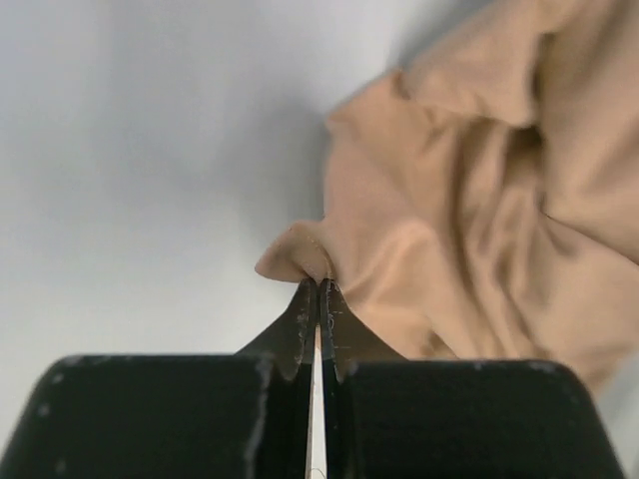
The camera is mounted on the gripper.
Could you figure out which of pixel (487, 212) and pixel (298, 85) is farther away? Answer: Pixel (487, 212).
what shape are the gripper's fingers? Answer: they start as wide blocks at the bottom and taper to narrow tips that meet in the middle.
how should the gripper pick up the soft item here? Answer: pinch a raised fold or edge, then lift slowly
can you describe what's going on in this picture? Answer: a black two-fingered gripper is reaching in from the bottom, with its tips together at the edge of a crumpled tan cloth. the cloth lies on a plain pale grey surface and fills much of the right side. the whole view is a bit blurry.
